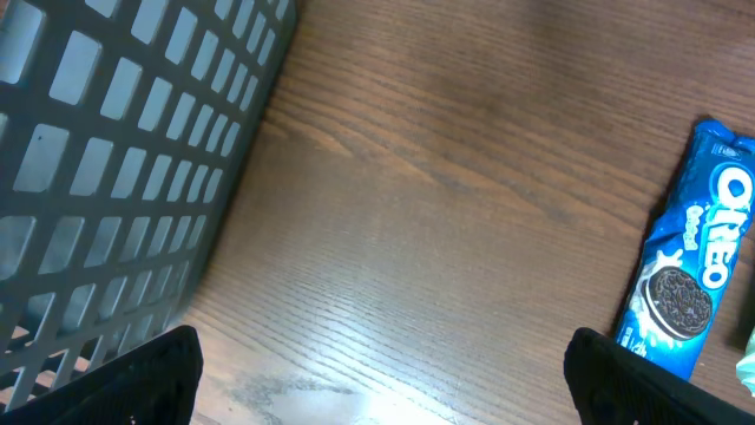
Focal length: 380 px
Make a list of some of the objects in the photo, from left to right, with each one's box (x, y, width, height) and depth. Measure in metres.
gray plastic basket: [0, 0, 296, 410], 0.179 m
blue Oreo cookie package: [616, 120, 139, 259], 0.259 m

